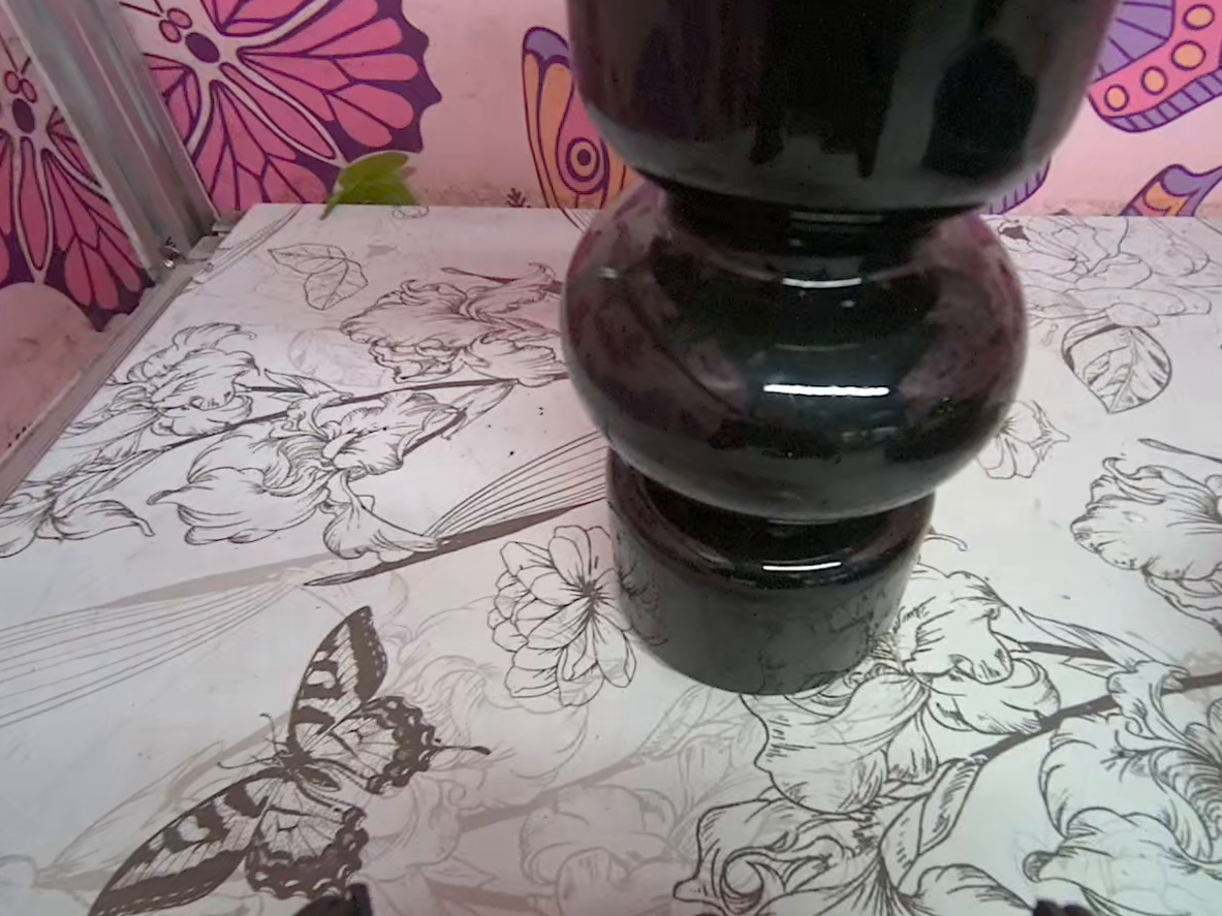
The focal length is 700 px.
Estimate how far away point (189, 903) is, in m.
0.16
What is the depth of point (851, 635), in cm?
17.6
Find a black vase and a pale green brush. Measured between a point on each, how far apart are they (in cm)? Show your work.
Black vase: at (784, 491), depth ≈ 12.8 cm
Pale green brush: at (372, 181), depth ≈ 37.4 cm
Offset across the image ≈ 25.8 cm
Depth offset = 37.4 − 12.8 = 24.6 cm
Distance = √(offset across the image² + depth offset²) = √(25.8² + 24.6²) = 35.6 cm
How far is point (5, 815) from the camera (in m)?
0.17
